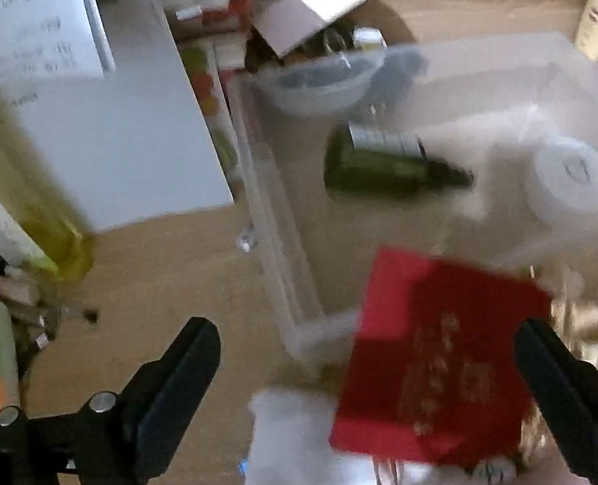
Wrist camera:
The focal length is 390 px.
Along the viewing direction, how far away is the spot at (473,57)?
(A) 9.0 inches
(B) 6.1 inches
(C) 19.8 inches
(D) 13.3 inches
A

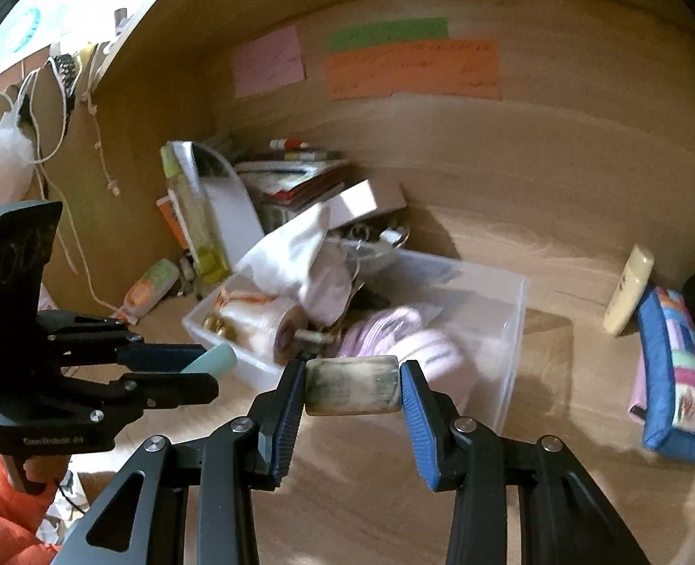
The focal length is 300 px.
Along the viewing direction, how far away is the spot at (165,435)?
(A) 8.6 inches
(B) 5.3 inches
A

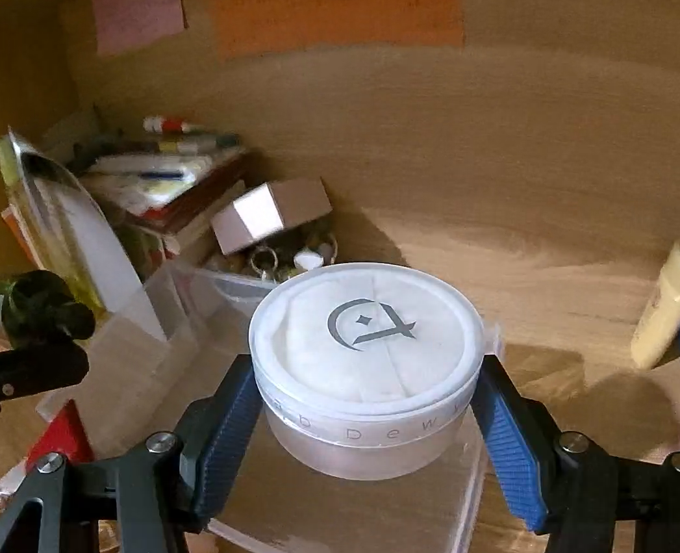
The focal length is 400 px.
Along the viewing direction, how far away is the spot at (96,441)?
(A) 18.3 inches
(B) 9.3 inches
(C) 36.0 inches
B

